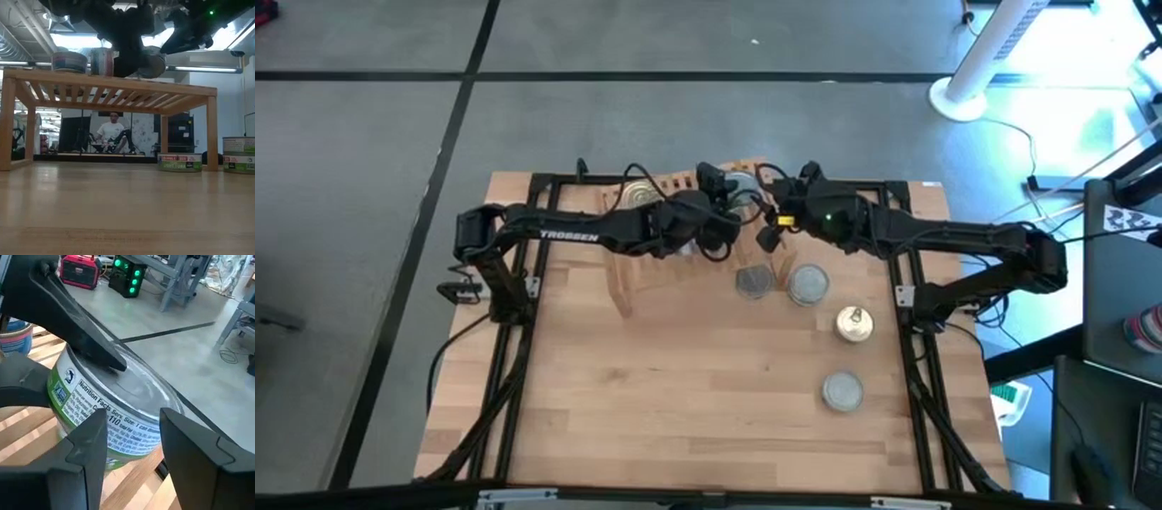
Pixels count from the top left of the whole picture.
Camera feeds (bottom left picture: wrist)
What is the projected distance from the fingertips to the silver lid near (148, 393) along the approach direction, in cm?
Roughly 2.8 cm ahead of the tips.

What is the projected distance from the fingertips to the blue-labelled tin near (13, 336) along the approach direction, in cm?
Roughly 16.3 cm ahead of the tips.

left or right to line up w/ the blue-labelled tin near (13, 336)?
My answer: left.

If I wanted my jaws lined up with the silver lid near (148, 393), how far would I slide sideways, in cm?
Roughly 1.3 cm right.

